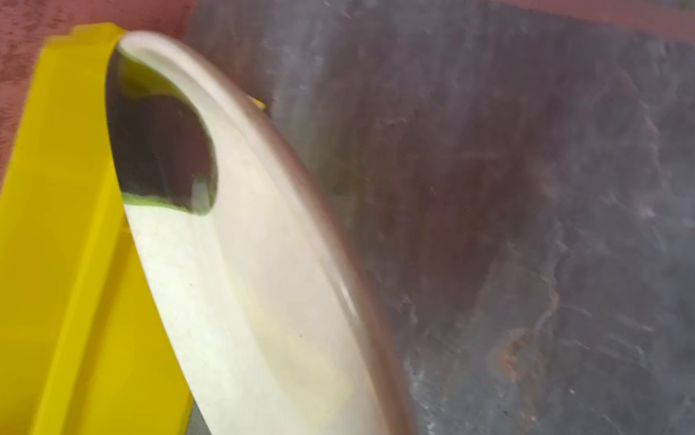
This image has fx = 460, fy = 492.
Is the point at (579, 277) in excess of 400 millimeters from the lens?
no
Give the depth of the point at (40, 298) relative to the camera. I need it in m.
The depth is 0.480 meters.
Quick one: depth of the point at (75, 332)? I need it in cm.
28.6 centimeters.
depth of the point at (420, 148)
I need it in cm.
25.2 centimeters.
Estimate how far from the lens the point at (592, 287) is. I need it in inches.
Somewhere near 6.9 inches.
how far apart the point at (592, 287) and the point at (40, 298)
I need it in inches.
19.4 inches
